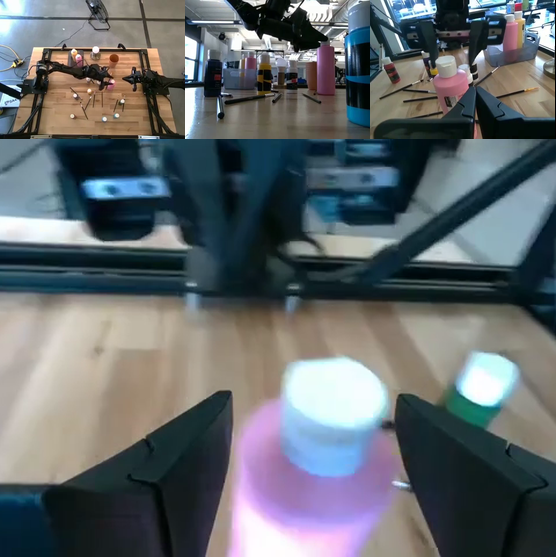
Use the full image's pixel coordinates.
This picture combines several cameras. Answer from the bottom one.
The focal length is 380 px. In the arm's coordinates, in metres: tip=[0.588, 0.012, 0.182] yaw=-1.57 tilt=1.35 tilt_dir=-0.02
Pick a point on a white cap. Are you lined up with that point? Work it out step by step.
White cap: at (332, 409)
Where the gripper would land, going straight down: (317, 416)
Offset right in the picture ≈ 0.001 m
Offset up in the picture ≈ -0.011 m
Picture right, in the arm's axes = (cos(yaw), sin(yaw)) = (cos(-1.57), sin(-1.57)) = (0.001, -1.000)
Picture up, in the arm's axes = (-sin(yaw), cos(yaw)) = (1.000, 0.001)
Move = offset right × picture right + offset up × picture up = 0.001 × (0.001, -1.000) + (-0.011) × (1.000, 0.001) = (-0.011, -0.001) m
Target = tip + move = (0.588, 0.012) + (-0.011, -0.001) = (0.577, 0.011) m
Distance to move = √((-0.011)² + (-0.001)²) = 0.011 m
Lined up (within 0.02 m)? 0.011 < 0.02, so yes
